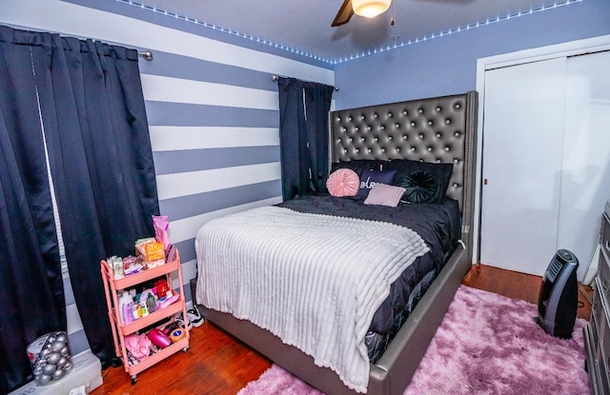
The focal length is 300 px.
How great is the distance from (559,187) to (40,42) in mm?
3831

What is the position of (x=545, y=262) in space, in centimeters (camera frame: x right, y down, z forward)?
(220, 59, 275)

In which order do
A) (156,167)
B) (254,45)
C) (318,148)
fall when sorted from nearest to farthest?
1. (156,167)
2. (254,45)
3. (318,148)

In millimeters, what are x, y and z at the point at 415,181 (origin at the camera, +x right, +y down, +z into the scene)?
(993, -146, 2711)

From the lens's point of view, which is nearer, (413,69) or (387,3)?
(387,3)

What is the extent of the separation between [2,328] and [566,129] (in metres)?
4.09

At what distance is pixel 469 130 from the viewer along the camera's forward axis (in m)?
2.76

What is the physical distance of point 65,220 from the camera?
5.67 feet

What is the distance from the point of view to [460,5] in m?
2.31

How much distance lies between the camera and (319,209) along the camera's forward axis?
95.7 inches

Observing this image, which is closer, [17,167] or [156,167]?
[17,167]

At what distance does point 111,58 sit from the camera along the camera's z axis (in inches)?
74.6

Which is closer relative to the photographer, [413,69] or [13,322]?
[13,322]

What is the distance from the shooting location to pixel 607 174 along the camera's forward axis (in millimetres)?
2410

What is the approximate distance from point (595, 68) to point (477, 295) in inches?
79.4

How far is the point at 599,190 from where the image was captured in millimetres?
2453

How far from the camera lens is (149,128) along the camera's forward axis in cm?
216

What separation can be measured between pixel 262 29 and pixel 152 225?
1905 mm

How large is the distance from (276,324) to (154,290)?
3.00 feet

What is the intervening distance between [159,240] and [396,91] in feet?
9.11

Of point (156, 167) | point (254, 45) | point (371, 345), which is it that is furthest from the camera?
point (254, 45)

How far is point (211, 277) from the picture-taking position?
2010 mm

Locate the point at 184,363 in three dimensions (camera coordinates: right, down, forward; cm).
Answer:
(-75, 103, 187)
